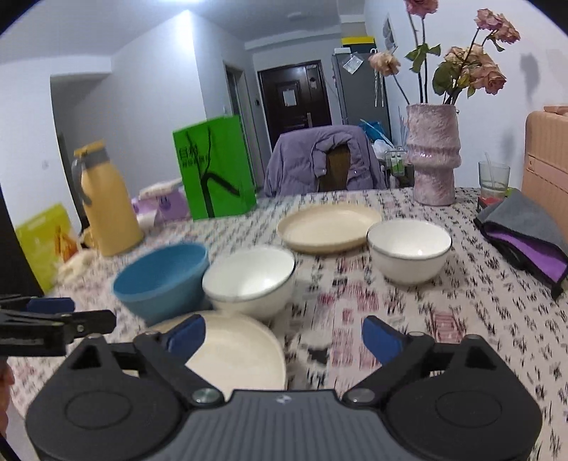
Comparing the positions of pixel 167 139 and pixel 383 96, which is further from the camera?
pixel 167 139

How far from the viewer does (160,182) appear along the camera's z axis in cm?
309.5

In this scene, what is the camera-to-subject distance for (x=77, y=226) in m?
2.318

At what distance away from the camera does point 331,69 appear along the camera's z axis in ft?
12.897

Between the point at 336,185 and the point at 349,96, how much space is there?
2.126 meters

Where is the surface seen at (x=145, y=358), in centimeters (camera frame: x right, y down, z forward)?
(-4.3, 3.2, 6.8)

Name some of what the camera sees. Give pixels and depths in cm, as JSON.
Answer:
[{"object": "smaller white bowl", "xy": [408, 248], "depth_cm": 35.6}, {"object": "small cream plate", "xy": [330, 223], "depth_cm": 54.6}, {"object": "blue bowl", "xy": [163, 277], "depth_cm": 40.0}]

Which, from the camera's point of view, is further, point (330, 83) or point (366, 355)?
point (330, 83)

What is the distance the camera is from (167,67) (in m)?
2.341

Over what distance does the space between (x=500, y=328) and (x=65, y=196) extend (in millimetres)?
3393

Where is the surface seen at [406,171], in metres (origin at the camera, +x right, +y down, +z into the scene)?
(0.999, -0.691, 1.918)

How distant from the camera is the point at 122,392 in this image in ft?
0.159

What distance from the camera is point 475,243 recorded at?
1.238ft

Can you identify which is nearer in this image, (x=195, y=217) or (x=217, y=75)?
(x=195, y=217)

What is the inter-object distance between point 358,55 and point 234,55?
2.129 metres

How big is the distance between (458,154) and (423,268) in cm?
40.6

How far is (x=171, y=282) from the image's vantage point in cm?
40.2

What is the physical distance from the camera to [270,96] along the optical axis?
14.500ft
